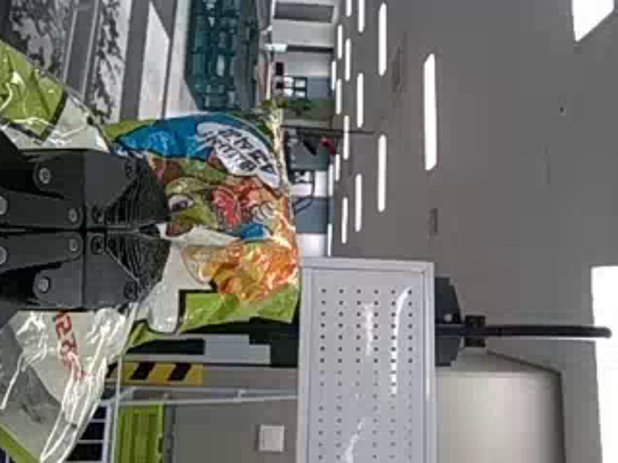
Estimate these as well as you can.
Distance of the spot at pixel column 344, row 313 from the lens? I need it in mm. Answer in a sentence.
The range from the camera to the spot at pixel column 344, row 313 is 592 mm.

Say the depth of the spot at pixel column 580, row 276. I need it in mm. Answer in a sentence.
The spot at pixel column 580, row 276 lies at roughly 2090 mm from the camera.

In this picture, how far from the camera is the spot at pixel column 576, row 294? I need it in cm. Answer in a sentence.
Measured from the camera, the spot at pixel column 576, row 294 is 212 cm away.

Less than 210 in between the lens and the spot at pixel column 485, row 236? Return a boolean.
True

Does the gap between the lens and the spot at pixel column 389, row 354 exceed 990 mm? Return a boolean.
False

